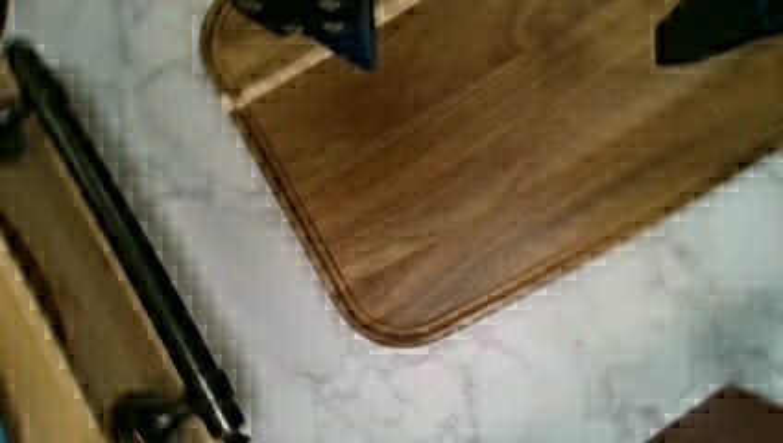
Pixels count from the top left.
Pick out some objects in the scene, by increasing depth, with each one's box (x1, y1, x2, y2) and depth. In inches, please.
1. brown object: [0, 236, 103, 443], 11.8 in
2. black metal bar handle: [4, 41, 247, 441], 13.1 in
3. brown object: [0, 114, 183, 426], 14.1 in
4. wooden cutting board: [201, 0, 783, 347], 16.2 in
5. brown object: [203, 0, 421, 102], 17.0 in

